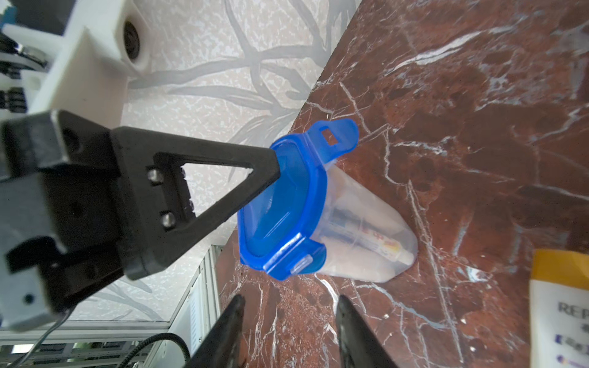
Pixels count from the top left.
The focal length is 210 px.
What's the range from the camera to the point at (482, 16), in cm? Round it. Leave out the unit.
22

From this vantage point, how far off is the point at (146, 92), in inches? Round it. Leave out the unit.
15

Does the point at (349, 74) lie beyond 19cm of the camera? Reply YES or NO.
YES

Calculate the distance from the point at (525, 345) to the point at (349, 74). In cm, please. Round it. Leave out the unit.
35

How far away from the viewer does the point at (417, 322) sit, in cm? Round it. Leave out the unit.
17

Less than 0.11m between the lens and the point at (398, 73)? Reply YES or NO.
NO

